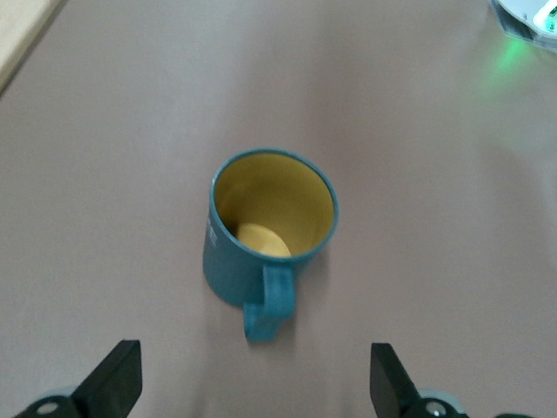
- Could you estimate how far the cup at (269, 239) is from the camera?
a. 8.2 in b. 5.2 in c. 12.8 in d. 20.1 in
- c. 12.8 in
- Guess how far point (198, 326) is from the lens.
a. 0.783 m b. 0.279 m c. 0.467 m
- b. 0.279 m
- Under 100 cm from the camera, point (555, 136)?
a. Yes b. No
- a. Yes
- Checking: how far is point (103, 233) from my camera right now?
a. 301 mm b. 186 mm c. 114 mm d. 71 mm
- a. 301 mm
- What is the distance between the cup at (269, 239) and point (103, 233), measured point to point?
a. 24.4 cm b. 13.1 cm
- b. 13.1 cm
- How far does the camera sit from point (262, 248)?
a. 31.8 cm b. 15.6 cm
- a. 31.8 cm
